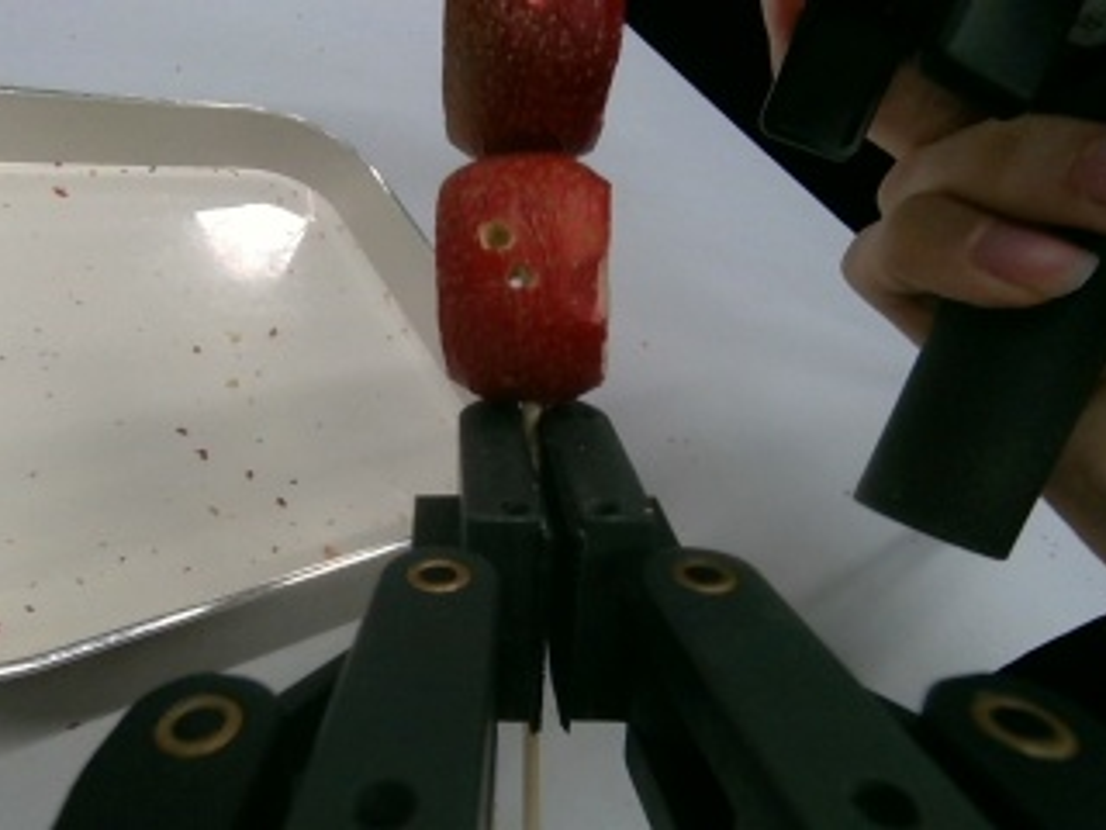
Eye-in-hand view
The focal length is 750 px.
### How much length does the fruit at (523, 212) have? Round it. Use a full sentence.
In real life, the fruit at (523, 212) is about 3 cm long.

### Could you check which is nearer to the camera, the fruit at (523, 212) or the white foil-rimmed tray? Use a full sentence.
From the camera's viewpoint, the closer of the fruit at (523, 212) and the white foil-rimmed tray is the fruit.

### How wide do my fingers need to spread to hold the fruit at (523, 212)? Round it. Use a full sentence.
A grasp on the fruit at (523, 212) requires a jaw opening of about 2 cm.

